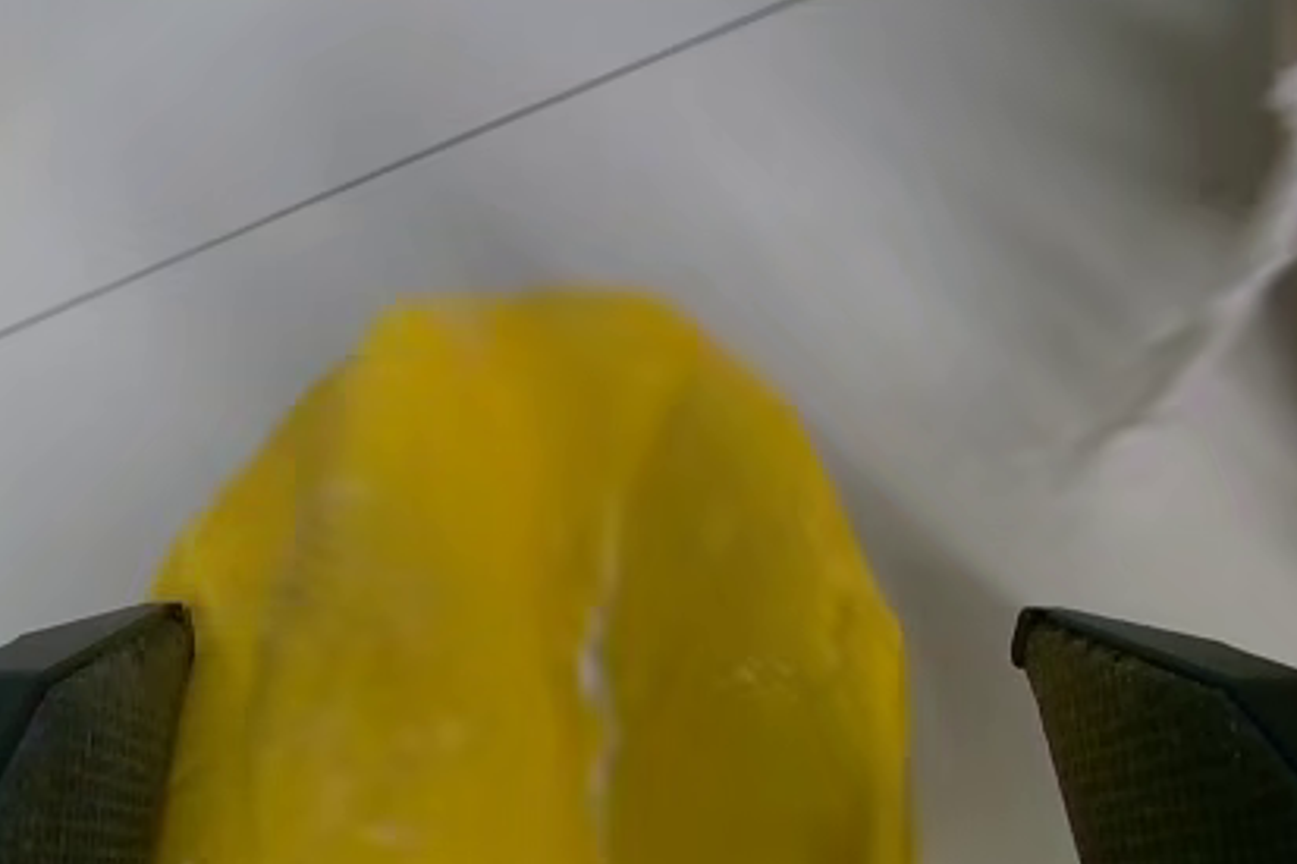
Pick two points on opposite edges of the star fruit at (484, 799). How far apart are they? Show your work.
Physical size ≈ 5.5 cm
Opposite edges: (171, 799), (912, 799)
Size in pixels = 912 - 171 = 741 px
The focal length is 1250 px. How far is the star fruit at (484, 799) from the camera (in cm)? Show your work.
Distance from the camera = focal length * physical size / size in pixels = 1250 * 5.5 / 741 = 9.3 cm
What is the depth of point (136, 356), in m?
0.179
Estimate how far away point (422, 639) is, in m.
0.094
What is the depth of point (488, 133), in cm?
19.0
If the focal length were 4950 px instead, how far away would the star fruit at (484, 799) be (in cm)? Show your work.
Distance from the camera = focal length * physical size / size in pixels = 4950 * 5.5 / 741 = 36.7 cm
